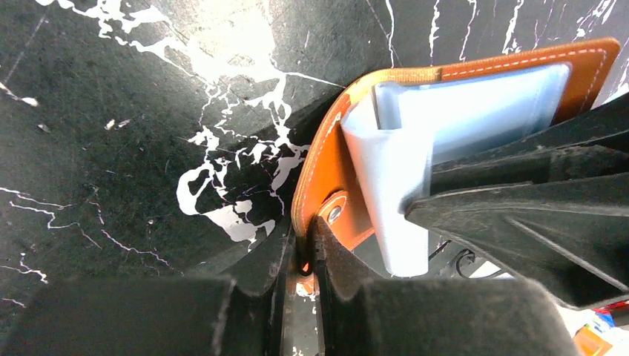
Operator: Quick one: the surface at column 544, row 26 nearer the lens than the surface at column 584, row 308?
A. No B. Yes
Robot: A
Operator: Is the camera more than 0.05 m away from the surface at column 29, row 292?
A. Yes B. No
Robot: A
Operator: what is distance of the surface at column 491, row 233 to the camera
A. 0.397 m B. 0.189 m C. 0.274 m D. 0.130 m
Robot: D
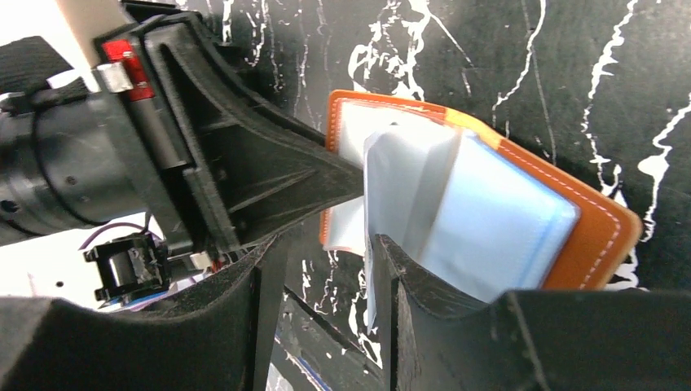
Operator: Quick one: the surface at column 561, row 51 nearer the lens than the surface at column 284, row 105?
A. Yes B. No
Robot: A
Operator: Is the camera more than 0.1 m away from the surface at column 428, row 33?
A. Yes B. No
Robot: A
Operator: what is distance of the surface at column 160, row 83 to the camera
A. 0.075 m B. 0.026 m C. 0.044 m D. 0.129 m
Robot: D
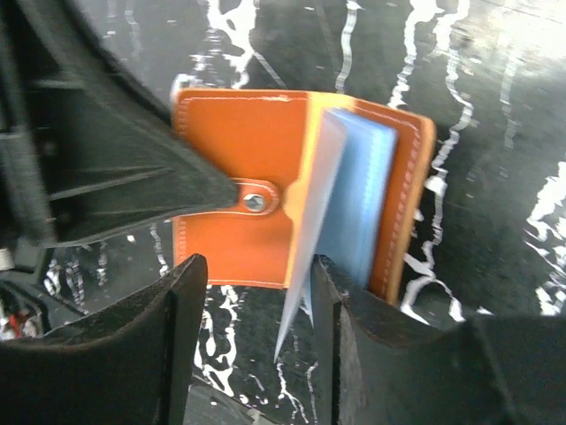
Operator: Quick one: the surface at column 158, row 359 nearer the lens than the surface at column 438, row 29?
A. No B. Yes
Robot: B
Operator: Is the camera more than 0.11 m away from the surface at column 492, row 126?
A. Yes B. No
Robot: A
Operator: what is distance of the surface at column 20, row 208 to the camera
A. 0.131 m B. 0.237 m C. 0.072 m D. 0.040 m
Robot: A
